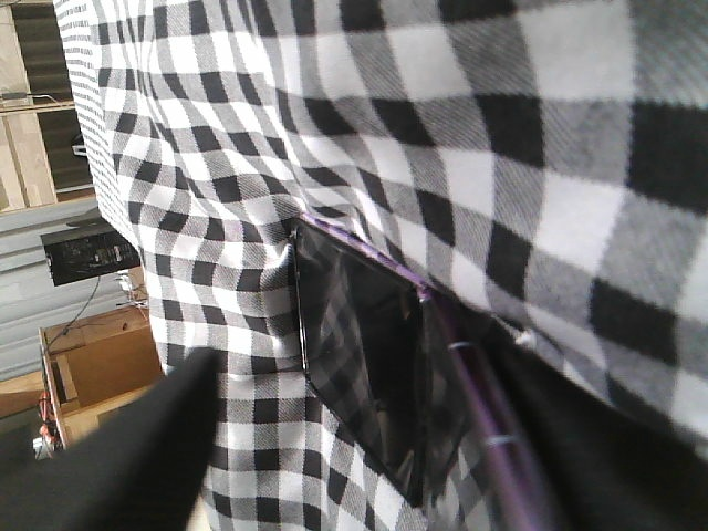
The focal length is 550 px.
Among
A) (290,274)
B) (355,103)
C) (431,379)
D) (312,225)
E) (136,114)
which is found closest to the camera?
(355,103)

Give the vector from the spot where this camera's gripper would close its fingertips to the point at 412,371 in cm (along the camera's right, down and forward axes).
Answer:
(1.6, 0.2, 2.6)

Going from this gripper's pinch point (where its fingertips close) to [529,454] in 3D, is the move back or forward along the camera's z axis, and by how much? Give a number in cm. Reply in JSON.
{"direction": "back", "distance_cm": 2.3}

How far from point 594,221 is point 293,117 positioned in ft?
0.219

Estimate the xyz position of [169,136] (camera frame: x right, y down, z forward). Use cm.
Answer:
(-7.2, -4.5, 21.8)

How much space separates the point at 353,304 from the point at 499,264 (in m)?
0.081

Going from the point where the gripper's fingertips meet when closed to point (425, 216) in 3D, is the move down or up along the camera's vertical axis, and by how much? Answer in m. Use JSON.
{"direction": "up", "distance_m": 0.037}

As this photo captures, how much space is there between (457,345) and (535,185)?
0.050 meters

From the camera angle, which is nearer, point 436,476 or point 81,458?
point 81,458

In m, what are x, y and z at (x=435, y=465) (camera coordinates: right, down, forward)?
(0.021, 0.055, 0.141)

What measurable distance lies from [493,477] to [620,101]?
63 mm

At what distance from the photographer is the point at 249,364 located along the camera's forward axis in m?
0.224

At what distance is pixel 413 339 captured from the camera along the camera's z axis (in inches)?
5.55

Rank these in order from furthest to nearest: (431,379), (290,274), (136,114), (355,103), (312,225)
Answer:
(136,114), (290,274), (312,225), (431,379), (355,103)

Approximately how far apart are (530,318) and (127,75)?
0.748ft

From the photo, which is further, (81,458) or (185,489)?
(185,489)

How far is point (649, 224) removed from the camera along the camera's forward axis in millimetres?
67

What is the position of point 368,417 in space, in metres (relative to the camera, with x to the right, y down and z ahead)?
(0.005, 0.053, 0.176)

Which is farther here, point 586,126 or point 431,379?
point 431,379

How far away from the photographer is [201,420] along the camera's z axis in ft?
0.383

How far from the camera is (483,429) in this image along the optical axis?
0.326 ft

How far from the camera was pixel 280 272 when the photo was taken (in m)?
0.209

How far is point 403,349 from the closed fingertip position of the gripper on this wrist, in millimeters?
30

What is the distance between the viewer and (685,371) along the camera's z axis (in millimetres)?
71

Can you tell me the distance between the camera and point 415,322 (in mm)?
137

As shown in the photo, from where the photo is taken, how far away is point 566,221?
0.076 m

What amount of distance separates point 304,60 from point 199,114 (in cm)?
10.2
